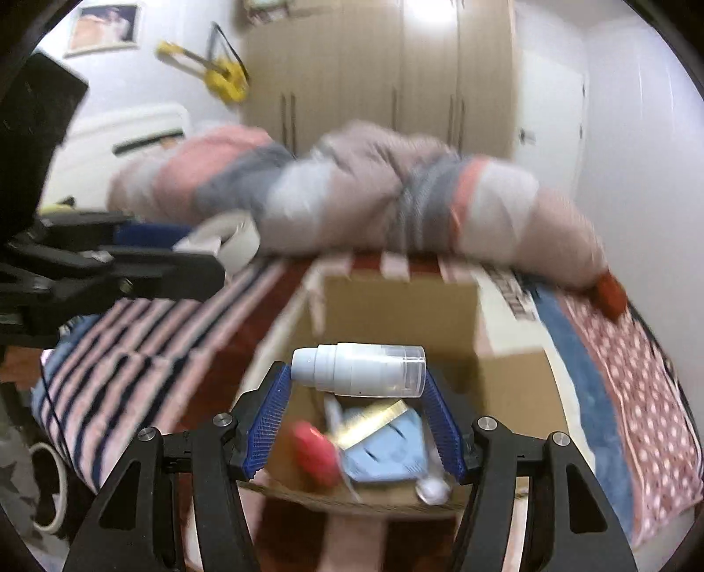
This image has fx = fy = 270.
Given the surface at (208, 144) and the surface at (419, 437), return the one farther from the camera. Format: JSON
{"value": "surface at (208, 144)"}
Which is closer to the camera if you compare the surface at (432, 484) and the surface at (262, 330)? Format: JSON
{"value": "surface at (432, 484)"}
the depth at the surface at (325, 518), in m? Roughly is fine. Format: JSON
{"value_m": 0.21}
